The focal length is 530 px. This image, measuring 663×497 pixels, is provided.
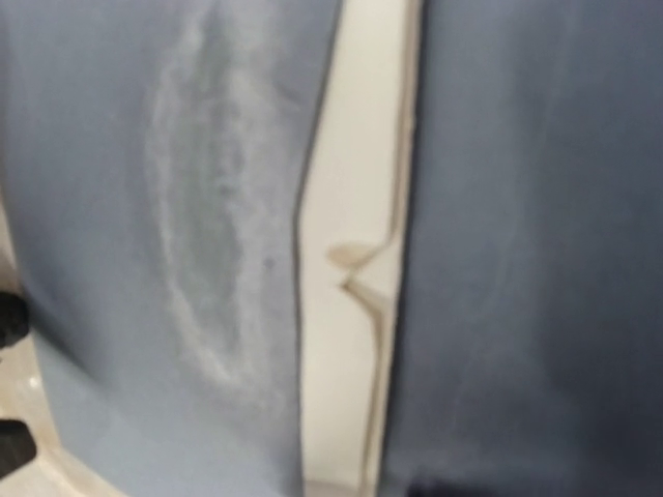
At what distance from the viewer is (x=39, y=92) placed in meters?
0.09

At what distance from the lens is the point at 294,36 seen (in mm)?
64

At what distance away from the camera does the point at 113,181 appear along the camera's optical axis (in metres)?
0.09

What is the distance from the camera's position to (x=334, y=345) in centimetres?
8.0

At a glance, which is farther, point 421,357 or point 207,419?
point 207,419

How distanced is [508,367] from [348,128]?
0.126 feet

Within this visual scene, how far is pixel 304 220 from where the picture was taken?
7.4 cm

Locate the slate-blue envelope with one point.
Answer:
(104, 259)

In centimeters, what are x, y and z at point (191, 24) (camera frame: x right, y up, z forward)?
(-1.9, 3.2, 7.0)

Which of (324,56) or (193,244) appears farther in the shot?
(193,244)

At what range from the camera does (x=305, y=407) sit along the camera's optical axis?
0.09m

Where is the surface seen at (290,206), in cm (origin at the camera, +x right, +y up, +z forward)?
(-0.5, 0.6, 7.4)

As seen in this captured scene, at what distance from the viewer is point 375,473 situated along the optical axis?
8.9 centimetres

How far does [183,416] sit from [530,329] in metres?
0.07

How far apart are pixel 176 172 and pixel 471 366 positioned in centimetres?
5.4

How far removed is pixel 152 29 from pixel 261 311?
0.05m

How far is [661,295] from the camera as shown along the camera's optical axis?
0.06m

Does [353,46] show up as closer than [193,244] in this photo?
Yes

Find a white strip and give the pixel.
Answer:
(347, 208)
